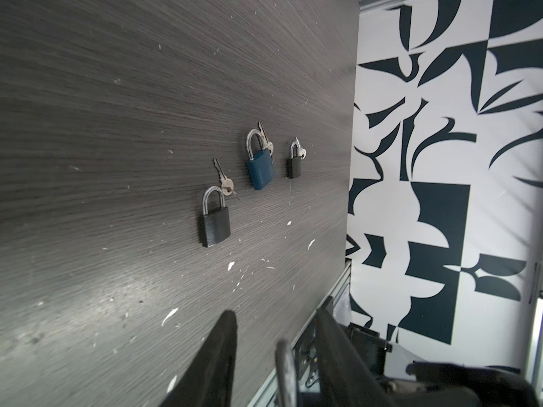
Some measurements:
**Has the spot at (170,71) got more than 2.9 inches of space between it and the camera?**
yes

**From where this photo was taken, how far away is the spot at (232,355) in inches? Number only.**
2.6

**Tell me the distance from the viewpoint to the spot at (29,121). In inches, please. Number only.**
4.5

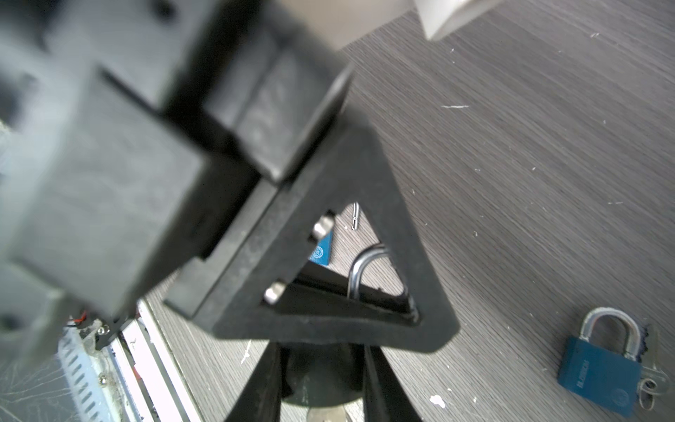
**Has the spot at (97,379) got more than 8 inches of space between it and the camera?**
yes

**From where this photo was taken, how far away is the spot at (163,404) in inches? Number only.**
9.8

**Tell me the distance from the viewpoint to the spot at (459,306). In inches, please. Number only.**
7.8

